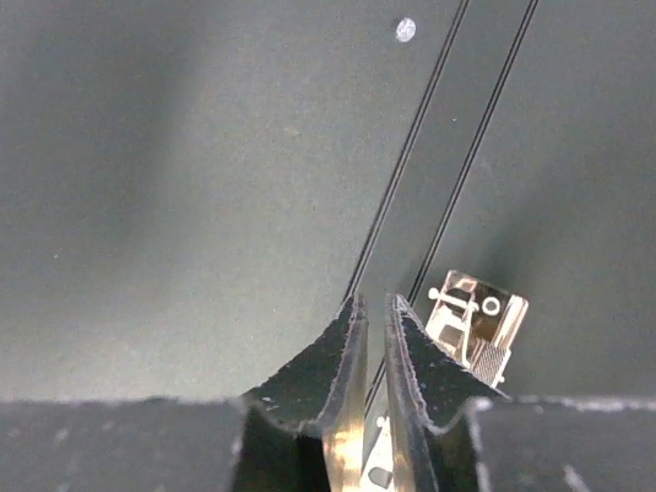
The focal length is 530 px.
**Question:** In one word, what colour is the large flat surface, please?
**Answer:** Grey

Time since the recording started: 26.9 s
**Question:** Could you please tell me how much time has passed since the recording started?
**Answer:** 26.9 s

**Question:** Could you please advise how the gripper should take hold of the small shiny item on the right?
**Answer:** Gently, by its edges

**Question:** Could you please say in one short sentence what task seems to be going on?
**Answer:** The gripper seems to be reaching down to pick up a small metal part.

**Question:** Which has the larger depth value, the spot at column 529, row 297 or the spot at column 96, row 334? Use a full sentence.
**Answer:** Looking at the spot at column 529, row 297 and the spot at column 96, row 334, the one further back is the spot at column 96, row 334.

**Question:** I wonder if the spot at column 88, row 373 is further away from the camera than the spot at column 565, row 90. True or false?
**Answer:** true

